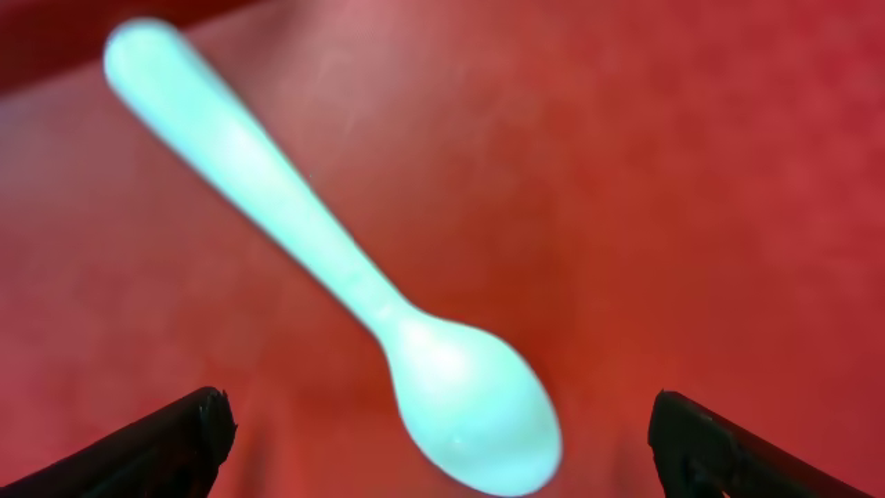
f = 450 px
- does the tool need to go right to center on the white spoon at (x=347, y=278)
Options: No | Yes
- No
